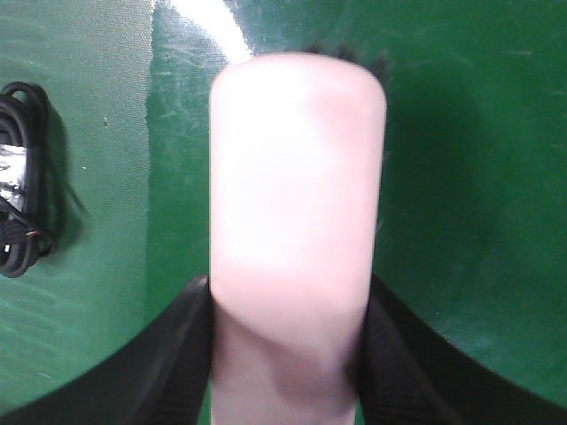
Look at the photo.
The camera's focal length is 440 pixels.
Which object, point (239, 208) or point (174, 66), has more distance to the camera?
point (174, 66)

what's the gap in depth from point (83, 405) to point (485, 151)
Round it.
about 12 centimetres

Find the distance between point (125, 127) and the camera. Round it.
about 23 centimetres

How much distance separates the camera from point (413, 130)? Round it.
about 20 centimetres

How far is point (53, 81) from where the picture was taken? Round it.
about 23 centimetres

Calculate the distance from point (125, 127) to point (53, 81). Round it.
about 4 centimetres

